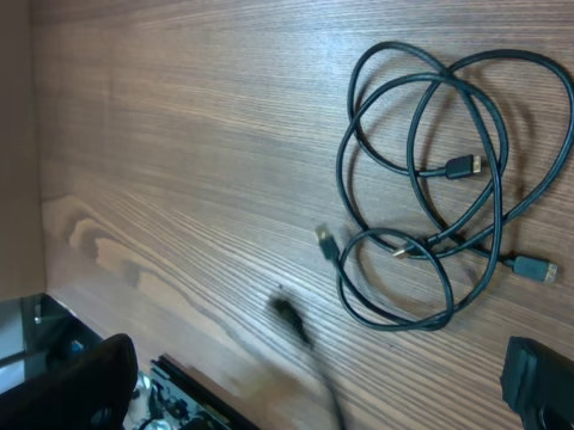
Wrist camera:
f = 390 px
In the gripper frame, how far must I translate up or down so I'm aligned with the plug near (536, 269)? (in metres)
down by 0.075

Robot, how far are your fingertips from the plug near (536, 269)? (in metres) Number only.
0.226

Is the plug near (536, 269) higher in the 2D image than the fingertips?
yes

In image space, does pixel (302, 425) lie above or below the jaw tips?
below

